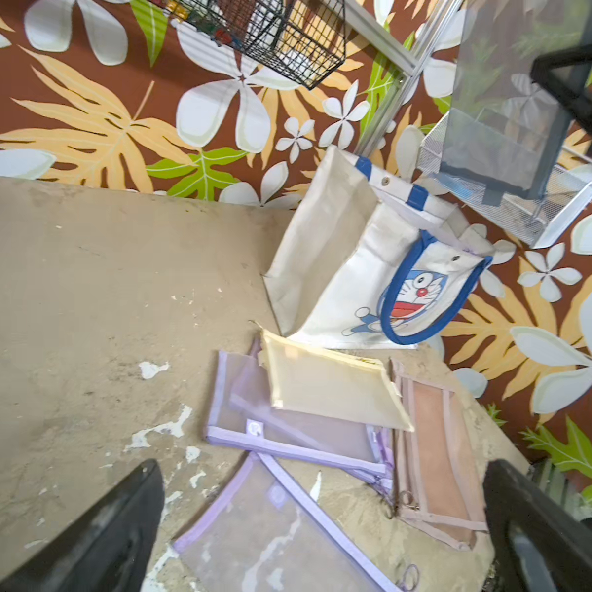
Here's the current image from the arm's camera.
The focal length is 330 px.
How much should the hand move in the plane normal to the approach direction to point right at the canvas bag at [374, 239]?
62 mm to the right / 44 mm down.
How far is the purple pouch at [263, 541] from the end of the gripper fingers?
269 mm.
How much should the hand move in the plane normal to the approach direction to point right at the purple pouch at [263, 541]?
56 mm to the left / 238 mm down.
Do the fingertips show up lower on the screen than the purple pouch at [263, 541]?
No.
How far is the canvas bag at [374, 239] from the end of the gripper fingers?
344 mm.
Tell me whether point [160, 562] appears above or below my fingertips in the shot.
Below.
